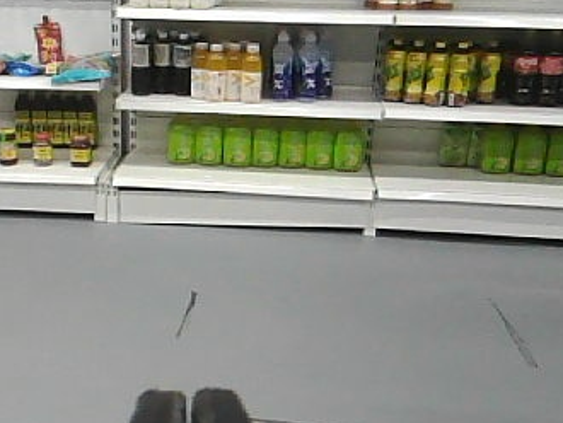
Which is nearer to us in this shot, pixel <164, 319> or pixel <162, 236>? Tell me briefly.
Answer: pixel <164, 319>
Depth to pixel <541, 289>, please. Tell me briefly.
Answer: That's 254 cm.
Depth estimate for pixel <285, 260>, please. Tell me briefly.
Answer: Roughly 262 cm.
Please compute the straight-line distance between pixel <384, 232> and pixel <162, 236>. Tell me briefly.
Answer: About 74 cm, straight-line.
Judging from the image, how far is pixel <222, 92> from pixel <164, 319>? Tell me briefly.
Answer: Estimated: 92 cm.
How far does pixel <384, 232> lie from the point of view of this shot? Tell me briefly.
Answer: Close to 289 cm.
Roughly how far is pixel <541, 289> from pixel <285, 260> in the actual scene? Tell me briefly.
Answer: The distance is about 74 cm.
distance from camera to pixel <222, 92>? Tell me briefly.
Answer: Somewhere near 280 cm.
